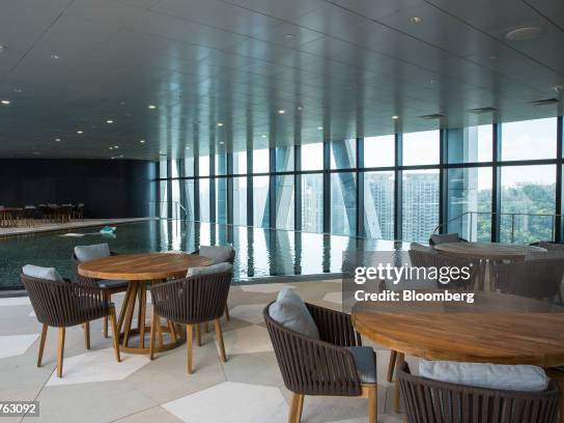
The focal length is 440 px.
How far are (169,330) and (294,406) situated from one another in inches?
81.1

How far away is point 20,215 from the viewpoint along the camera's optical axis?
736 inches

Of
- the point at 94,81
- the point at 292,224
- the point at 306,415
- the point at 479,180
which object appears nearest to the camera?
the point at 306,415

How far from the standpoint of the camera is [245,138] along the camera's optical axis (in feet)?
42.4

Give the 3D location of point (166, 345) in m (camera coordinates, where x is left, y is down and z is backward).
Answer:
(0.97, 1.12, -3.66)

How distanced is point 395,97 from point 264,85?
2447mm

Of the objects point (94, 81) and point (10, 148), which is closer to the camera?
point (94, 81)

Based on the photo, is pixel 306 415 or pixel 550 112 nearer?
pixel 306 415

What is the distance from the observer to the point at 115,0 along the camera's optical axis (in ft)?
12.8

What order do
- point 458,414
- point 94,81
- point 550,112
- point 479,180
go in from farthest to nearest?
point 479,180
point 550,112
point 94,81
point 458,414

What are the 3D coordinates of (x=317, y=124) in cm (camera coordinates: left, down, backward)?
(-88, -212, -1069)

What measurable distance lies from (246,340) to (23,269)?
189 cm

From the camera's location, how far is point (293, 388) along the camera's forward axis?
2.18 meters

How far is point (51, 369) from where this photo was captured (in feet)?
10.6

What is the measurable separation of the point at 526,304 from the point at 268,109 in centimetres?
697

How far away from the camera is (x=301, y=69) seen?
6.04 metres

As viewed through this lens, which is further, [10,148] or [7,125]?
[10,148]

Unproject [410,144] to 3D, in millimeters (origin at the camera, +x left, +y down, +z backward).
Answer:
(-3650, -1905, -12403)

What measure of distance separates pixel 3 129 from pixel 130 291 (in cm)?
1072

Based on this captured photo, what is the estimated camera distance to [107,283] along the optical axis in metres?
4.42

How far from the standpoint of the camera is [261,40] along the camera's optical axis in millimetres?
4920

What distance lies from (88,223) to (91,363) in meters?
17.3

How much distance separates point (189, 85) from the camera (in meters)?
6.93
